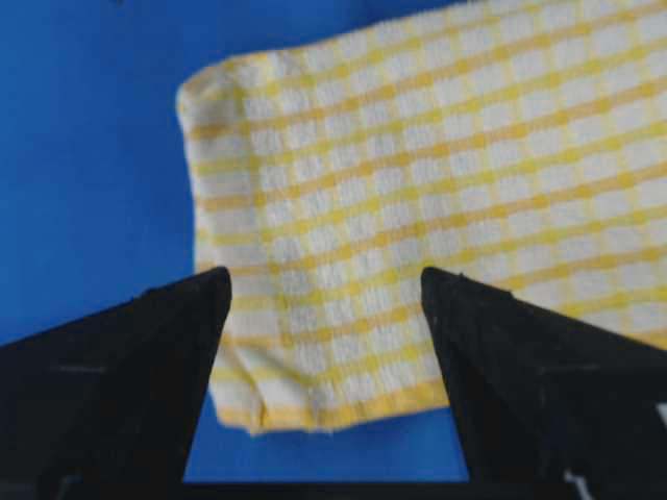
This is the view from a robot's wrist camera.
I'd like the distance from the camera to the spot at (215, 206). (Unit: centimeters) I'd estimate 24.2 cm.
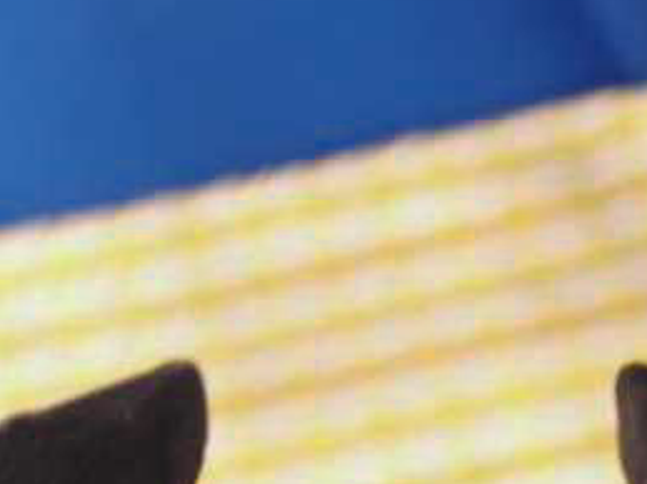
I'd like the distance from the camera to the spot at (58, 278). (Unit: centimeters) I'd estimate 34.9 cm.
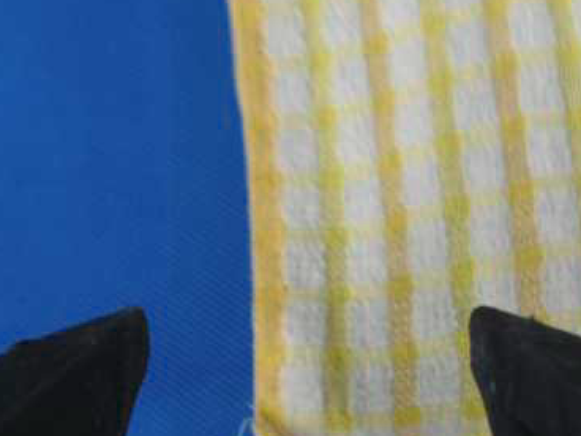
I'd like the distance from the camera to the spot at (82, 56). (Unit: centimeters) I'd estimate 25.1 cm.
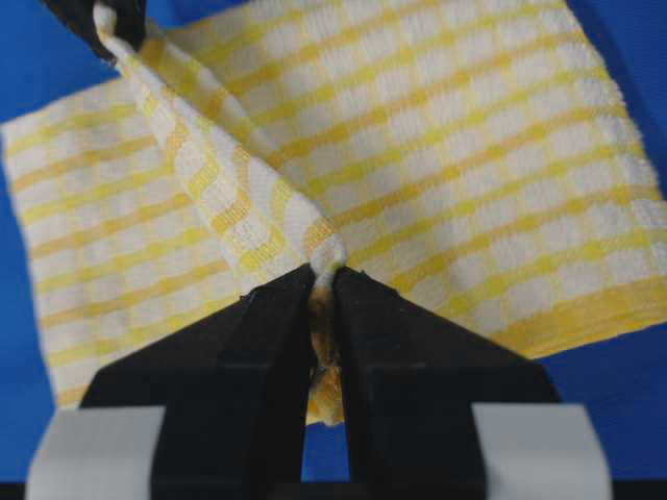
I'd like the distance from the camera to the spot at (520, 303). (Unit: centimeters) I'd estimate 20.4 cm.
